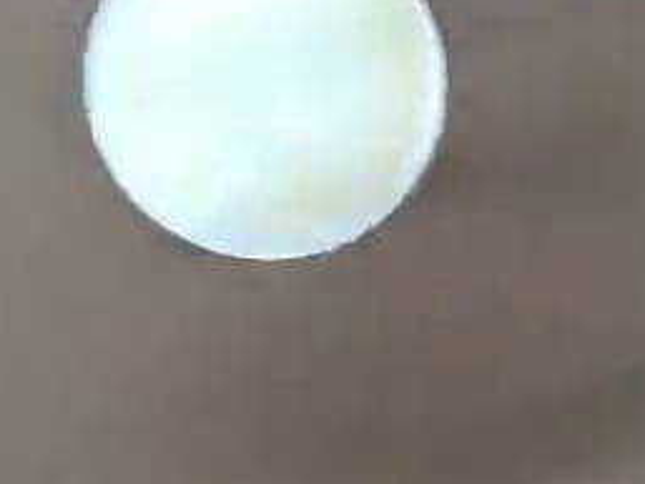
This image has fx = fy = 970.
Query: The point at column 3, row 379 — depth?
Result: 582 mm.
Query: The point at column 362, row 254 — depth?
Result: 548 mm.
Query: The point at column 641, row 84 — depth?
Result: 511 mm.
